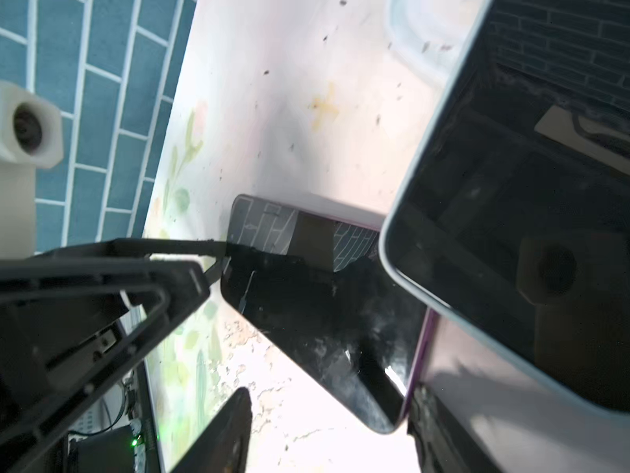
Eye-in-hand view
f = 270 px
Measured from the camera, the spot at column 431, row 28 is 10.4cm away.
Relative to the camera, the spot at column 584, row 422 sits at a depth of 6.2cm.
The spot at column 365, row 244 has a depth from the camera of 11.2cm.
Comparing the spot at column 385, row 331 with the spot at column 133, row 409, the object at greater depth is the spot at column 133, row 409.
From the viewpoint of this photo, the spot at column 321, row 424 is 12.7cm away.
